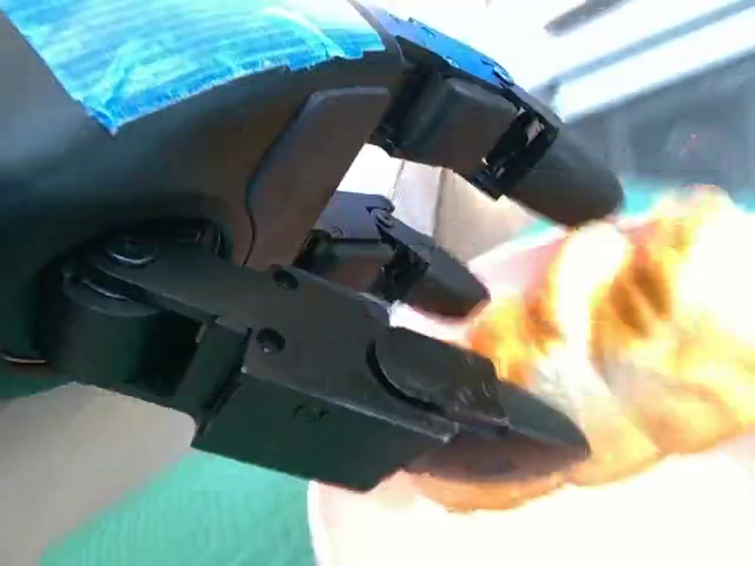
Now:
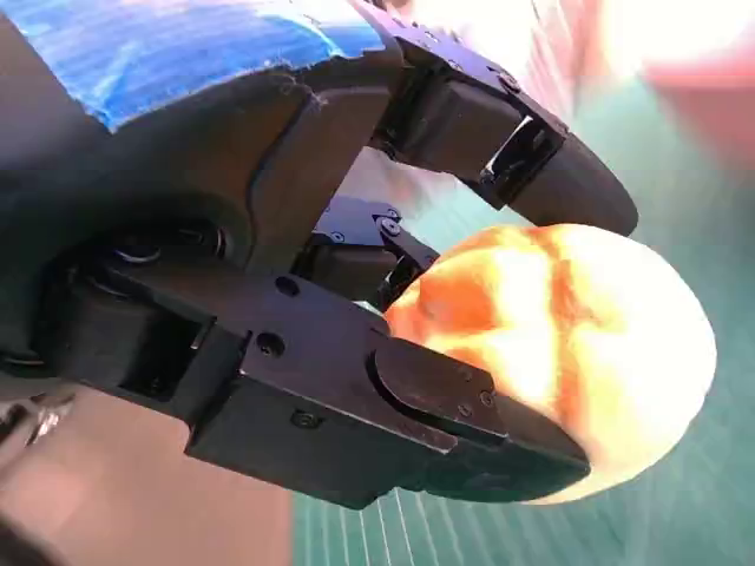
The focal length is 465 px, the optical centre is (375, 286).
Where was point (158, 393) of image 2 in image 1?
on the gripper
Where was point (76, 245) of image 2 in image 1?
on the gripper
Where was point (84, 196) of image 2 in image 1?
on the gripper
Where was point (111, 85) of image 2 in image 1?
moved
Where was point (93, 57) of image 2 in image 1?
moved
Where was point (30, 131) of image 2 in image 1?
moved
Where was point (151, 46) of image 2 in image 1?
moved
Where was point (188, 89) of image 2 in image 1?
moved
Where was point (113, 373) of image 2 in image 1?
on the gripper
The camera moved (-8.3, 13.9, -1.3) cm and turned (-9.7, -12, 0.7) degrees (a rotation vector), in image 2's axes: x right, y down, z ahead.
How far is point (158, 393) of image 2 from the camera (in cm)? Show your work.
Match in image 1: it moves with the camera, so can't triangulate
Depth ~ 6.6 cm
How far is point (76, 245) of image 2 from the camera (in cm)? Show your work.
Match in image 1: it moves with the camera, so can't triangulate
Depth ~ 5.5 cm
